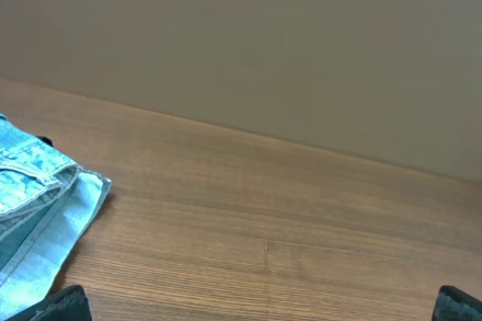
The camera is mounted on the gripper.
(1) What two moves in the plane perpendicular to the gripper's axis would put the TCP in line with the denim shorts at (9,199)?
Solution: left by 18.1 cm / down by 5.1 cm
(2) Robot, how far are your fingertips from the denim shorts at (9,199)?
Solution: about 23.8 cm
